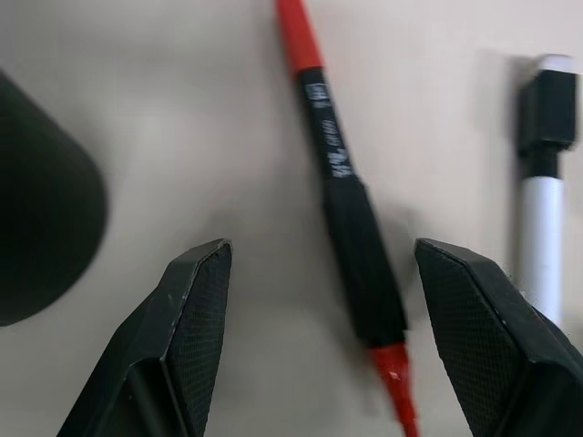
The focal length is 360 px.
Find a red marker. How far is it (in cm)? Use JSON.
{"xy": [371, 291], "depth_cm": 9.1}
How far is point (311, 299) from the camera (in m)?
0.096
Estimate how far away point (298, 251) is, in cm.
9.9
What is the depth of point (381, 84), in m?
0.112
